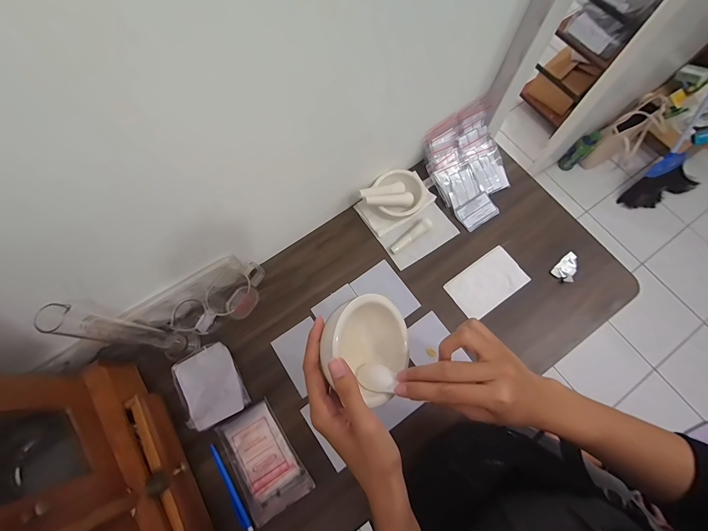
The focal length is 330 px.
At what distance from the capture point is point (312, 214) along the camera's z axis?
0.594 m

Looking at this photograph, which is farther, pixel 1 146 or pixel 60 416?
pixel 60 416

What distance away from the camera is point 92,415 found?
1.429 feet

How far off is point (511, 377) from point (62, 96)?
585 mm

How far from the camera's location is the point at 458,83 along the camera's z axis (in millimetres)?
578

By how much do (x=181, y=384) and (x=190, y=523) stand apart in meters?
0.193

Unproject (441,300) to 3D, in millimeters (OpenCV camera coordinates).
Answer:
(160, 65, 599)

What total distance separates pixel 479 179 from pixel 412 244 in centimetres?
18.8

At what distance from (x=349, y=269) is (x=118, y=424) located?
1.356ft

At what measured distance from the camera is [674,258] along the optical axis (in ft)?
4.589

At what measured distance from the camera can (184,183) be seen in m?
0.494

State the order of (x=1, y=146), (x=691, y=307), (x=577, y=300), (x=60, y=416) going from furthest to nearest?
(x=691, y=307) → (x=577, y=300) → (x=60, y=416) → (x=1, y=146)

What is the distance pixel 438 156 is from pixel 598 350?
123.7 centimetres

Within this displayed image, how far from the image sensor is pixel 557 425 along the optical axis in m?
0.290

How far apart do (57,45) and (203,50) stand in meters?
0.169

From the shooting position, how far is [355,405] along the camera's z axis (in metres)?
0.252

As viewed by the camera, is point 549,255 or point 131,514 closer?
point 131,514

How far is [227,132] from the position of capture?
517 mm

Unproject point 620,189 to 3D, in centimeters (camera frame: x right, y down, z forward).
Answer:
(122.5, -34.8, 150.4)

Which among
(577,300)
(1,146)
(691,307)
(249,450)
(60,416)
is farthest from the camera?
(691,307)

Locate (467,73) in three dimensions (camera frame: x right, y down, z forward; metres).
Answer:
(0.196, -0.330, 0.562)

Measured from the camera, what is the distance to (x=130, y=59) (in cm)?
44.5

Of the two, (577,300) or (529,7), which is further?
(577,300)
